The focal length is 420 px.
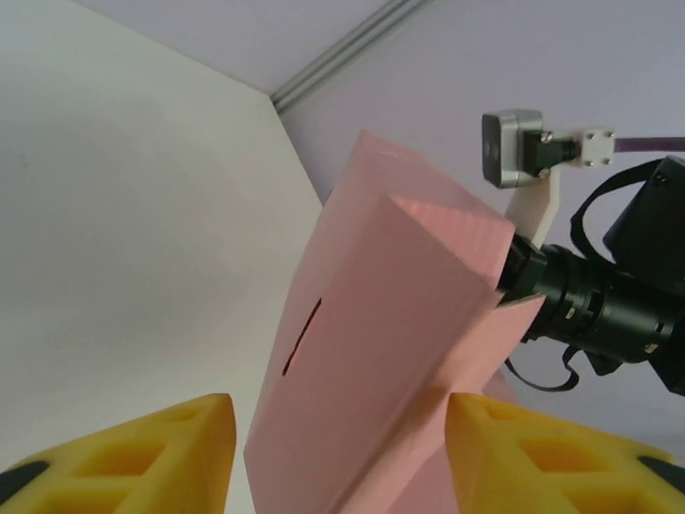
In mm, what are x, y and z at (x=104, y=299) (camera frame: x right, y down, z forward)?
(-189, 34, 336)

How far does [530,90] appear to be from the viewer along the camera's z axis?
2.195ft

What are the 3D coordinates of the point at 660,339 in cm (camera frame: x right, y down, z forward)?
(18.8, 4.8, 24.1)

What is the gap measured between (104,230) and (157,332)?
0.101 m

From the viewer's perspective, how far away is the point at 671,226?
0.207 metres

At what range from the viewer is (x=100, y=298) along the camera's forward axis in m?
0.333

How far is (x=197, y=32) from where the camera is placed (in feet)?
1.954

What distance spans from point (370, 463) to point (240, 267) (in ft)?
1.386

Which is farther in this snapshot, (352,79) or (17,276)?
(352,79)

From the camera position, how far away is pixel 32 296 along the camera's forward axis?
29.2 centimetres

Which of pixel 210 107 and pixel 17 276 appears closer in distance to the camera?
pixel 17 276

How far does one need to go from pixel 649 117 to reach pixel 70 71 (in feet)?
2.456

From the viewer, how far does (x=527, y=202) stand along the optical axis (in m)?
0.242

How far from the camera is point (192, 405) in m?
0.084

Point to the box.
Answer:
(375,321)

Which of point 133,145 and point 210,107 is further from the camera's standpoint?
point 210,107

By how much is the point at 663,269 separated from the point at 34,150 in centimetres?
45.0

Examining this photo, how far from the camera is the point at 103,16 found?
50.3 centimetres
